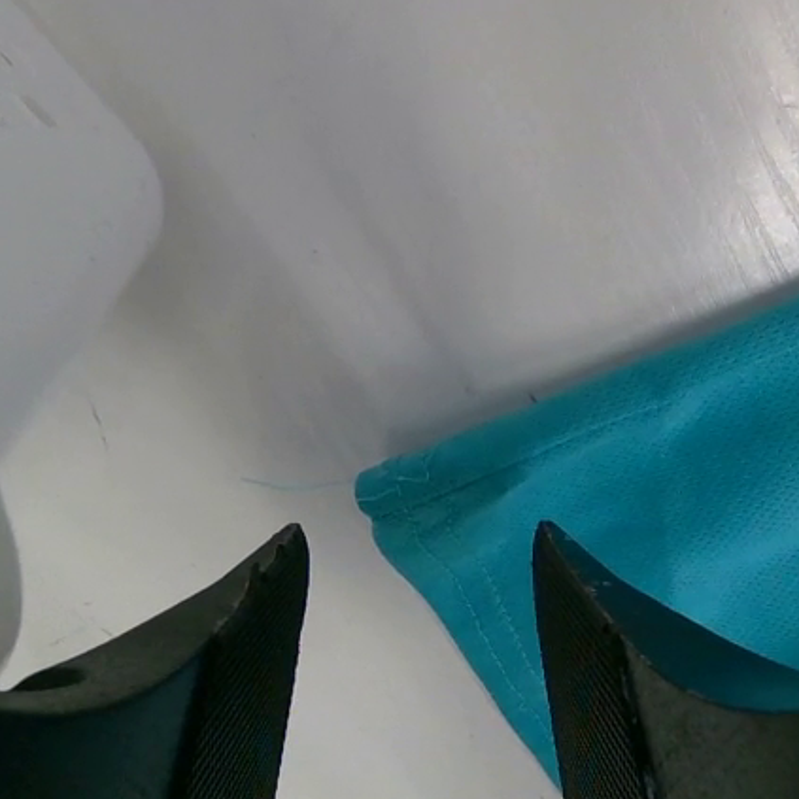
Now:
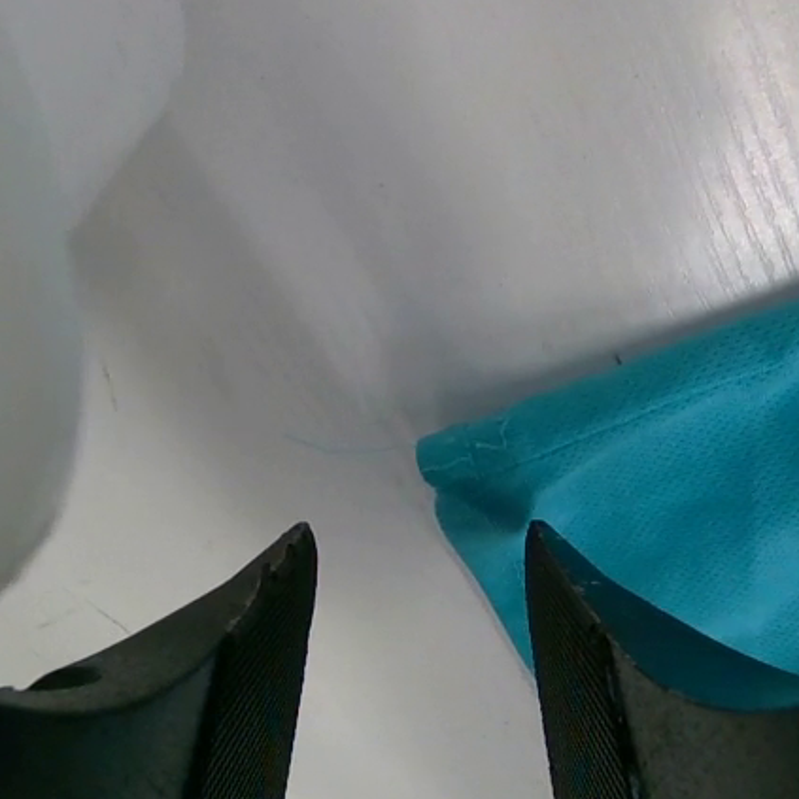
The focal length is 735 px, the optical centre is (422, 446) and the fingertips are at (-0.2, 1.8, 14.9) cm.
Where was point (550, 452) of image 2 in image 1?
[467, 484]
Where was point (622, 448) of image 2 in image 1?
[539, 478]
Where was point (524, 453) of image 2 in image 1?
[444, 485]
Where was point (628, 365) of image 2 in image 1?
[540, 404]
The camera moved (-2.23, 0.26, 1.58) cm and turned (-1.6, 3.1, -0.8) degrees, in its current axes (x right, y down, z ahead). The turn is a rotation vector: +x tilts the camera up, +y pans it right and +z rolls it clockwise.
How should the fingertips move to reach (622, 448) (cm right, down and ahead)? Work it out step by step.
Same point in image 1: (539, 478)
Lens distortion: small
With the camera's turn undone = (539, 478) rotated by (1.6, -3.1, 0.8) degrees = (498, 459)
Shift in x = 498 - 622 = -124 px
Pixels from centre = 498 - 422 = 76 px
Depth = (focal length * move right - pixels from centre * move ahead) / shift = (735 * (-2.23) - 76 * 1.58) / (-124) = (-1639.05 - 120.08) / (-124) = -1759.13 / (-124) = 14.2 cm
Right of the camera = (x - centre x) * depth / focal length = (622 - 422) * 14.2 / 735 = 3.9 cm
Down from the camera = (y - centre y) * depth / focal length = (448 - 446) * 14.2 / 735 = 0.0 cm
From the fingertips = (right, down, depth) - fingertips = (3.9, 0.0, 14.2) - (-0.2, 1.8, 14.9) = (4.1, -1.8, -0.7) cm
If I closed now, would that point be between the fingertips? maybe
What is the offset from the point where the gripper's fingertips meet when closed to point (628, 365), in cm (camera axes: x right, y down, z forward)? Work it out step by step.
Same point in image 1: (540, 404)
Lens distortion: small
With the camera's turn undone = (540, 404) rotated by (1.6, -3.1, 0.8) degrees = (500, 385)
Shift in x = 500 - 628 = -128 px
Pixels from centre = 500 - 422 = 78 px
Depth = (focal length * move right - pixels from centre * move ahead) / shift = (735 * (-2.23) - 78 * 1.58) / (-128) = (-1639.05 - 123.24) / (-128) = -1762.29 / (-128) = 13.8 cm
Right of the camera = (x - centre x) * depth / focal length = (628 - 422) * 13.8 / 735 = 3.9 cm
Down from the camera = (y - centre y) * depth / focal length = (365 - 446) * 13.8 / 735 = -1.5 cm
From the fingertips = (right, down, depth) - fingertips = (3.9, -1.5, 13.8) - (-0.2, 1.8, 14.9) = (4.1, -3.3, -1.1) cm
If I closed now, would that point be between the fingertips? no
